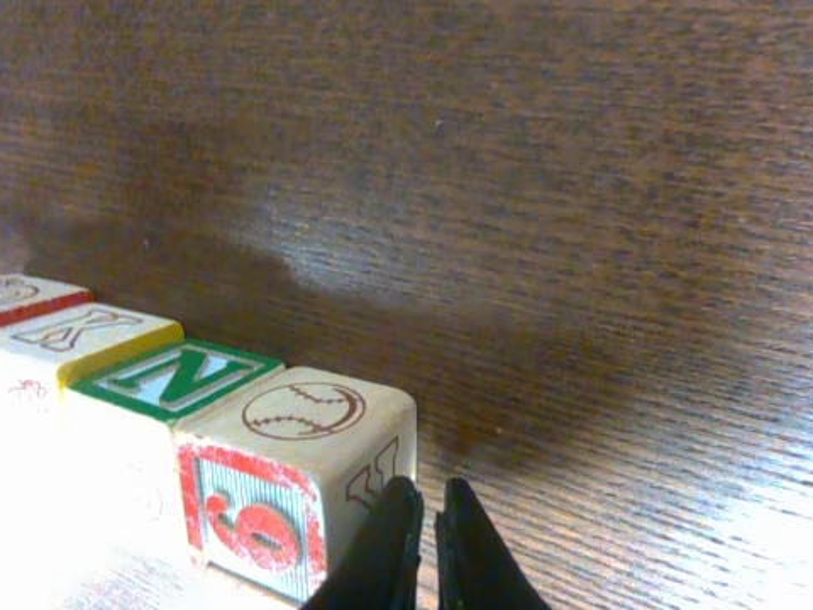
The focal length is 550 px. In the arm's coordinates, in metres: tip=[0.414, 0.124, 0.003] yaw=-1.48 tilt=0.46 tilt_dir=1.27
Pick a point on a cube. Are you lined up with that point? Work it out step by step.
Cube: at (292, 454)
Where the gripper would land: (448, 473)
Gap right in the picture ≈ -0.014 m
Gap up in the picture ≈ 0.015 m
Picture right, in the arm's axes = (cos(yaw), sin(yaw)) = (cos(-1.48), sin(-1.48)) = (0.091, -0.996)
Picture up, in the arm's axes = (-sin(yaw), cos(yaw)) = (0.996, 0.091)
Move = gap right × picture right + gap up × picture up = -0.014 × (0.091, -0.996) + 0.015 × (0.996, 0.091) = (0.014, 0.015) m
New position = tip + move = (0.414, 0.124) + (0.014, 0.015) = (0.428, 0.139) m
Distance to move = √(0.014² + 0.015²) = 0.021 m
Lined up (within 0.02 m)? 0.021 ≥ 0.02, so no
